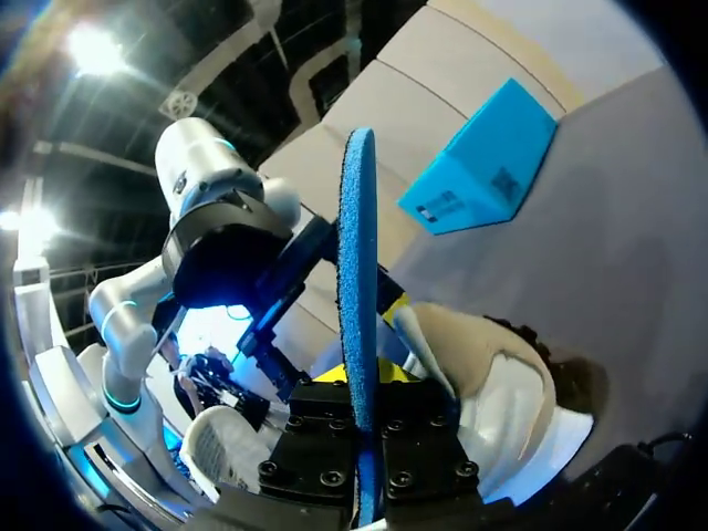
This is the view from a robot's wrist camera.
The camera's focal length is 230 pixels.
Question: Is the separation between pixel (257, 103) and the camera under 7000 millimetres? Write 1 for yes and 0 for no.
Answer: 1

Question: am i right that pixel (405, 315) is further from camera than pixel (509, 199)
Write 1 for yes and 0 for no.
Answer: 0

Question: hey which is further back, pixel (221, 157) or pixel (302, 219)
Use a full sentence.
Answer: Between pixel (302, 219) and pixel (221, 157), the one that lies farther from the camera is pixel (302, 219).

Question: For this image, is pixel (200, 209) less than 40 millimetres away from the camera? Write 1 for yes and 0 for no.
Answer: 0

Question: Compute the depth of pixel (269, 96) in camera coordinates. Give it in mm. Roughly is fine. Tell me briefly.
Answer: Pixel (269, 96) has a depth from the camera of 3210 millimetres.

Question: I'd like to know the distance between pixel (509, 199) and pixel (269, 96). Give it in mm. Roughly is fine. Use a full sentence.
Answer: The segment joining pixel (509, 199) and pixel (269, 96) has a length of 4851 millimetres.

